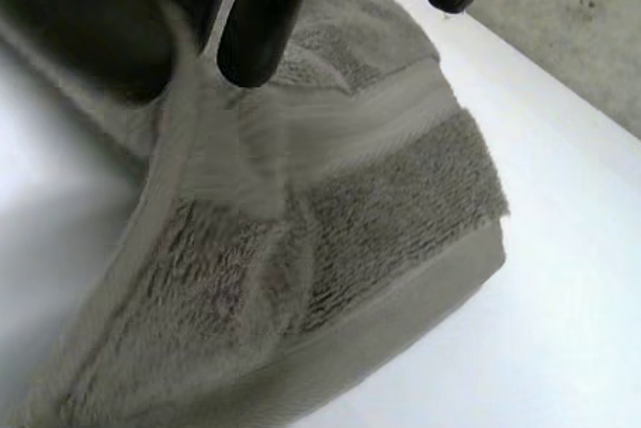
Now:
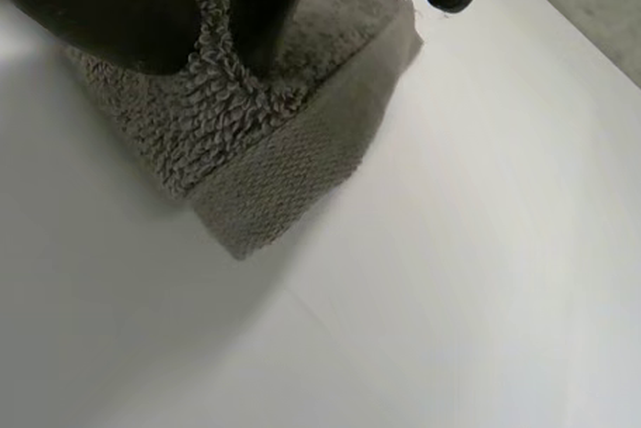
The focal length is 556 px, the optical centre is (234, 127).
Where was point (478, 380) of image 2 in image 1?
out of view
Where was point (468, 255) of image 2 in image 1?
out of view
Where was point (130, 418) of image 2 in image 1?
out of view
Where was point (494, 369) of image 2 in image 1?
out of view
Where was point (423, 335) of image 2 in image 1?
out of view
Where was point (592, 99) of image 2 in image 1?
out of view
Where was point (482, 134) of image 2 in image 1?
out of view
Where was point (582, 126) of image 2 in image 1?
out of view
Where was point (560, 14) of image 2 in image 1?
out of view
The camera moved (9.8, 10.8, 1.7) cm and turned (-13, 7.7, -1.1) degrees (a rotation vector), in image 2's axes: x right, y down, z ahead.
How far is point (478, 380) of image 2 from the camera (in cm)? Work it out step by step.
Same point in image 1: out of view, so can't triangulate
Depth by eye ≈ 23.5 cm
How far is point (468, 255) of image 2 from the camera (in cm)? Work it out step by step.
Same point in image 1: out of view, so can't triangulate
Depth by eye ≈ 26.9 cm
